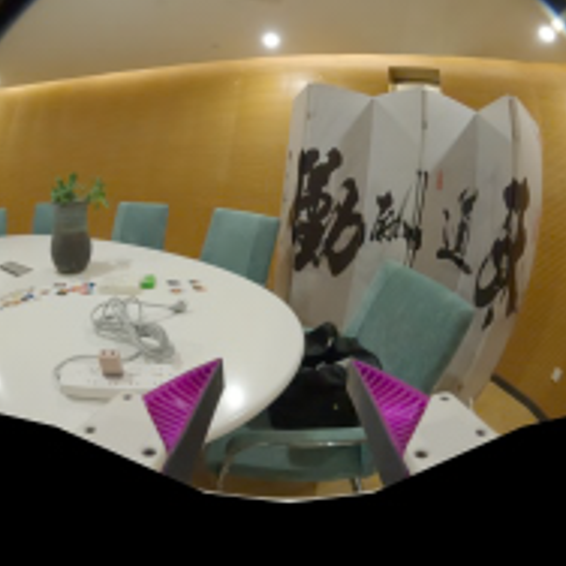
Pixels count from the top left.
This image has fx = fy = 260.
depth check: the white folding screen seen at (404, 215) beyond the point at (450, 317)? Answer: Yes.
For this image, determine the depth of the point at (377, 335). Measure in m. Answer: Roughly 0.776 m.
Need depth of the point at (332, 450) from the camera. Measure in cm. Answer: Roughly 70.6 cm.
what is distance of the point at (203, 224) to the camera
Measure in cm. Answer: Roughly 283.7 cm.
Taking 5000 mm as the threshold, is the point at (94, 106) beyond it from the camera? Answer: No.
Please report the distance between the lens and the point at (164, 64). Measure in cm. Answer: Roughly 202.6 cm.
